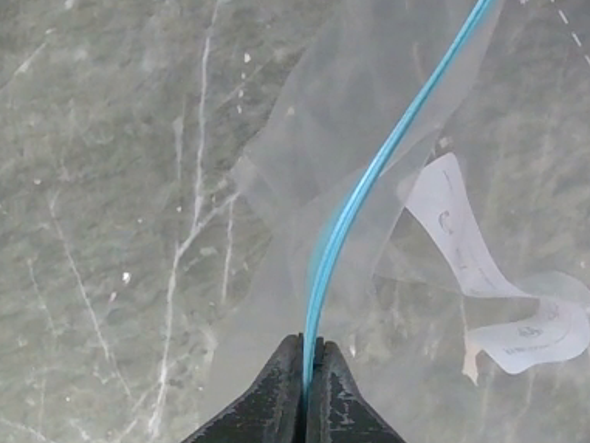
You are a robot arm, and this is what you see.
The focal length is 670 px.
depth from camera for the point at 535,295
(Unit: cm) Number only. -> 41.1
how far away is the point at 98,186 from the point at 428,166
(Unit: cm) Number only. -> 19.3
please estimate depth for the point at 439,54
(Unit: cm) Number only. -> 40.9
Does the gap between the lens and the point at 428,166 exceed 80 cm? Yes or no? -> No.
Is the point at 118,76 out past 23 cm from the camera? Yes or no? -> Yes.
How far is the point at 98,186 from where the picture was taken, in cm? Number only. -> 38.9
